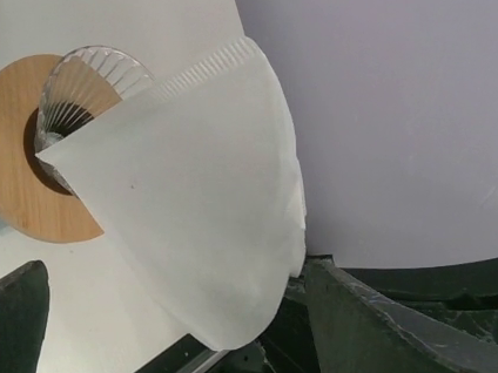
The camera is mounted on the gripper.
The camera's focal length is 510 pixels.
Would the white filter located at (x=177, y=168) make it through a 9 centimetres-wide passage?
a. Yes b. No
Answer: a.
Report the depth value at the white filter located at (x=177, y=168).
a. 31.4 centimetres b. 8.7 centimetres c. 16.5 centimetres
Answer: c.
